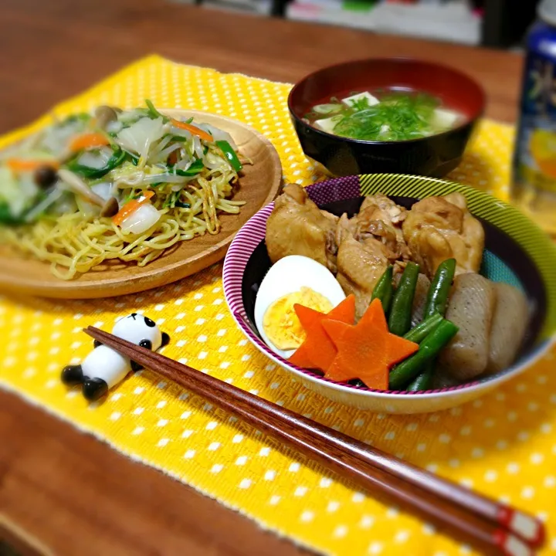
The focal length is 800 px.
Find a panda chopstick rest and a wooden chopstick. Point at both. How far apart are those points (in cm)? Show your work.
Panda chopstick rest: pixel (112, 361), depth ~ 37.0 cm
Wooden chopstick: pixel (357, 459), depth ~ 31.8 cm
Offset in the image plane ~ 11.4 cm
Depth offset = 37.0 - 31.8 = 5.2 cm
Distance = sqrt(offset in the image plane**2 + depth offset**2) = sqrt(11.4**2 + 5.2**2) = 12.5 cm
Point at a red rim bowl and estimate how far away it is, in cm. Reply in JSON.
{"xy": [387, 152], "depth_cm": 40.8}
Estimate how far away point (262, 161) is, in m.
0.49
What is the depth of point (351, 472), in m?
0.32
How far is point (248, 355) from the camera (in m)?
0.38
